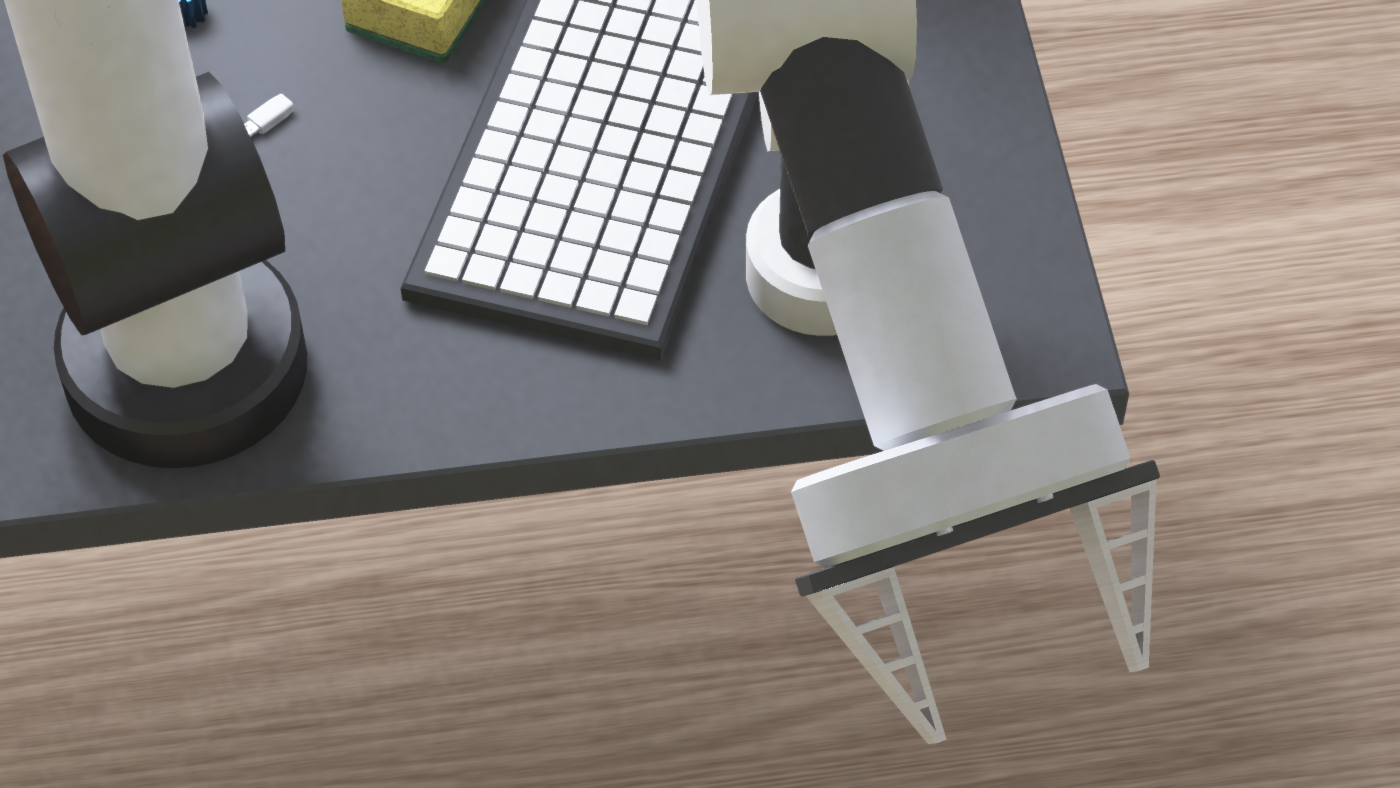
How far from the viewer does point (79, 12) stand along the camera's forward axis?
1138mm

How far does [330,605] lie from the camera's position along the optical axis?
2.151 meters

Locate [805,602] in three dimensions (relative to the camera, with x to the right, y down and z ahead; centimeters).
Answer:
(7.8, 15.3, 215.2)

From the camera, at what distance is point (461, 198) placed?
1.425m

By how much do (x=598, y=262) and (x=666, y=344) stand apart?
0.052 m

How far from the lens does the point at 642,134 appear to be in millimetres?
1452

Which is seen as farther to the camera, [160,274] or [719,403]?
[719,403]

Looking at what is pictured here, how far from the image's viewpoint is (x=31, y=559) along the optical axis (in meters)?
2.175

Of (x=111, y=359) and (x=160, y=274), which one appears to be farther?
(x=111, y=359)

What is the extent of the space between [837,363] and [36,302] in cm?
38.7

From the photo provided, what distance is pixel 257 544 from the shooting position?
218.2cm

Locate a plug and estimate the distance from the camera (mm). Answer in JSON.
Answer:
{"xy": [269, 115], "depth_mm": 1468}

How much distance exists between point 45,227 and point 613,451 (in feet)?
0.933

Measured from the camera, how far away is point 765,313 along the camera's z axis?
139.9cm

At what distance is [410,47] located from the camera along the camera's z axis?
4.912ft

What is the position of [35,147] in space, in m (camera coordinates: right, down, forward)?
(-0.284, -0.106, 1.252)

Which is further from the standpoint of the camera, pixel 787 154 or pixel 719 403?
pixel 719 403

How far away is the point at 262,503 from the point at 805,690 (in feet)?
2.697
